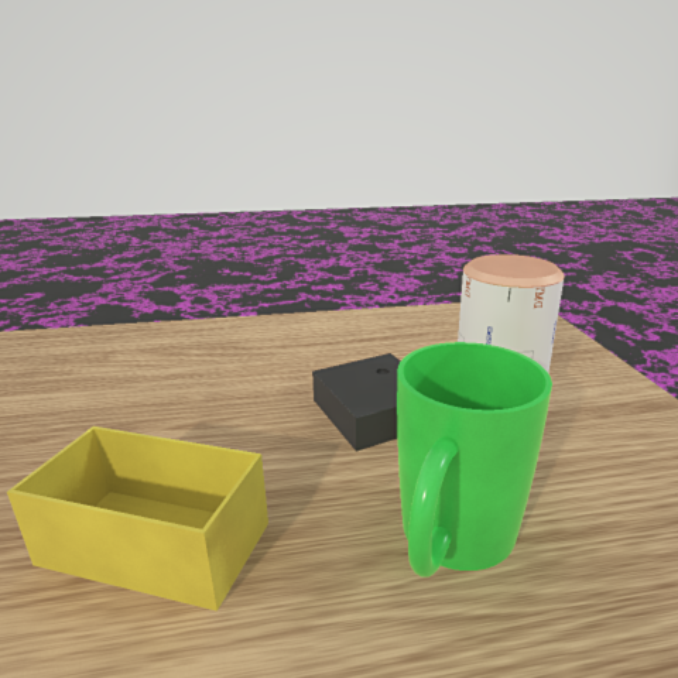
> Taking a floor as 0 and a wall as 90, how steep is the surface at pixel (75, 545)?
about 90°
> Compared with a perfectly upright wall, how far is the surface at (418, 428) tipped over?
about 1°
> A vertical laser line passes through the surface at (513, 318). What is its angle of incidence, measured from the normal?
about 90°
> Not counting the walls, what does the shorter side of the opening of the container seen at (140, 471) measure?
about 6cm
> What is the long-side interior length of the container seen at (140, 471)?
about 10cm
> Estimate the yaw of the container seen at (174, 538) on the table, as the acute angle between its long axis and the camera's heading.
about 72°
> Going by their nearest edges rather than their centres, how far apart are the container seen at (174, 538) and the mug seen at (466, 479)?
about 7cm
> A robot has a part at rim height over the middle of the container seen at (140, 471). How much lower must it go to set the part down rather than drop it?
about 5cm
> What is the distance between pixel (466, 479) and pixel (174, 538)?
about 14cm
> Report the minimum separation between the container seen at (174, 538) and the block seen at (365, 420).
about 8cm
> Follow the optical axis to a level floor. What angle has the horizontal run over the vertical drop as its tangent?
about 66°
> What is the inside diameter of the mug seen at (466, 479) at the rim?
about 7cm
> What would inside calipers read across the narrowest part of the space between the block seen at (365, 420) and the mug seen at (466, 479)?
about 6cm
